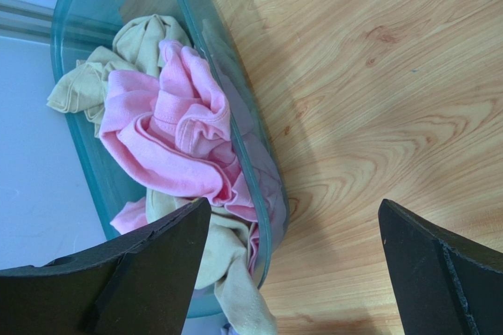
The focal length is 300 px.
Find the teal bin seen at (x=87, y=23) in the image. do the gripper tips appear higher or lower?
The gripper tips are lower in the image.
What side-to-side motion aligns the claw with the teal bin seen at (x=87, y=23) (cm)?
Looks like 25.7 centimetres to the left.
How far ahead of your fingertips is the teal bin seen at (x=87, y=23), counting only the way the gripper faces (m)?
0.290 metres from the fingertips.
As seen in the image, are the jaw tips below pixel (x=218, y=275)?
No.
